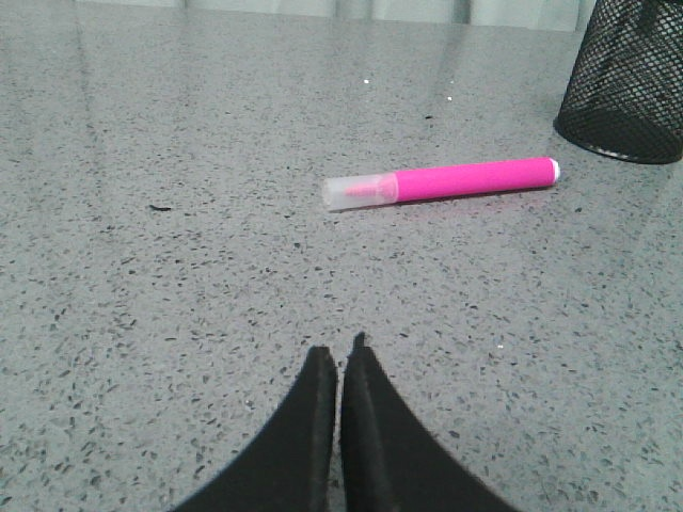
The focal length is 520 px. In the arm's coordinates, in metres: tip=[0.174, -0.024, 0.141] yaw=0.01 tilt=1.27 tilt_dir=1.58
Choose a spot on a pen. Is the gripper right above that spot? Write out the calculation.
Pen: at (442, 182)
Where the gripper would land: (334, 481)
Error right in the image ≈ 0.053 m
Error up in the image ≈ 0.150 m
Image right, in the arm's axes = (cos(yaw), sin(yaw)) = (cos(0.01), sin(0.01)) = (1.000, 0.010)
Image up, in the arm's axes = (-sin(yaw), cos(yaw)) = (-0.010, 1.000)
Move = error right · image right + error up · image up = 0.053 · (1.000, 0.010) + 0.150 · (-0.010, 1.000) = (0.051, 0.151) m
New position = tip + move = (0.174, -0.024) + (0.051, 0.151) = (0.225, 0.127) m
Length of the move = √(0.051² + 0.151²) = 0.159 m
Lined up (within 0.02 m)? 0.159 ≥ 0.02, so no
